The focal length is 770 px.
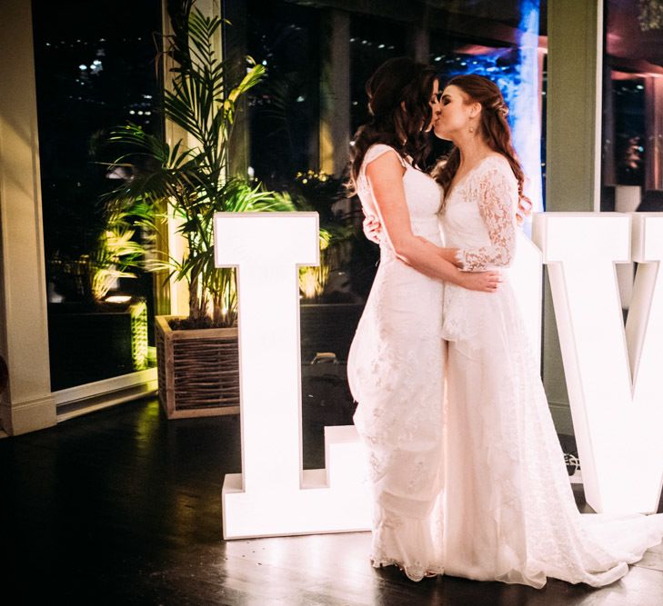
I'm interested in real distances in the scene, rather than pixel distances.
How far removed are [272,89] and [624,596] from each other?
13.7ft

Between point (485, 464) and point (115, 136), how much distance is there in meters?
3.58

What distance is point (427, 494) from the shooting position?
7.96ft

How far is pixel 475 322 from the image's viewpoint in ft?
8.04

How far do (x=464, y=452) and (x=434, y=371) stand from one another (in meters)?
0.28

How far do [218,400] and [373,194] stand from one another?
101 inches

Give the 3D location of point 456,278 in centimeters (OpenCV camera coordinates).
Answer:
(39, -8, 243)

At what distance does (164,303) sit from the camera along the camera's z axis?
551 centimetres

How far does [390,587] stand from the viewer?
93.6 inches

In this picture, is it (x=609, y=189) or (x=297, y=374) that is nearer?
(x=297, y=374)

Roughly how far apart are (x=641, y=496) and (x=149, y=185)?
10.3ft

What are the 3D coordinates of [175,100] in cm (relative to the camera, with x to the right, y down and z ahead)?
(-95, -123, 468)

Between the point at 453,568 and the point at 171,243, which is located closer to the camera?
the point at 453,568

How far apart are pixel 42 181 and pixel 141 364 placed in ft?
4.82

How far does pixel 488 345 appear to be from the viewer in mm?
2441

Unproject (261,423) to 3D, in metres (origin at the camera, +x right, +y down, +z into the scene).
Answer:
(-0.25, 0.42, 2.70)

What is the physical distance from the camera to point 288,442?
2.73 metres

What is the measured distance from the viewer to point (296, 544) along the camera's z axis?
2.73 m

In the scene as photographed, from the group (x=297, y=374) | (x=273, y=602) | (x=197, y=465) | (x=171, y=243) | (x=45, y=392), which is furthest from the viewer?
(x=171, y=243)

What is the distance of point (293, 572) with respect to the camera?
249 centimetres

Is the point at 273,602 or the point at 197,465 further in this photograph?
the point at 197,465

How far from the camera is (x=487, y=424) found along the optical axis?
2.42 meters

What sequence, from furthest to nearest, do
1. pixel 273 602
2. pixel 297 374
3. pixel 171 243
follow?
1. pixel 171 243
2. pixel 297 374
3. pixel 273 602
